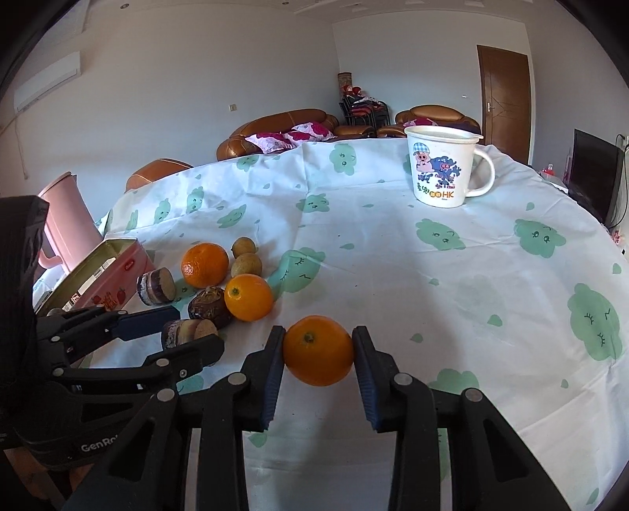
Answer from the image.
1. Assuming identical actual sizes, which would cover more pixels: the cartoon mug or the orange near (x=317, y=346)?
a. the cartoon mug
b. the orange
b. the orange
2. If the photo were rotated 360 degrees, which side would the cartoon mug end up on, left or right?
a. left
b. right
b. right
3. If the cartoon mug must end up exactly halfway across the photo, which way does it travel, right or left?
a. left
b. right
a. left
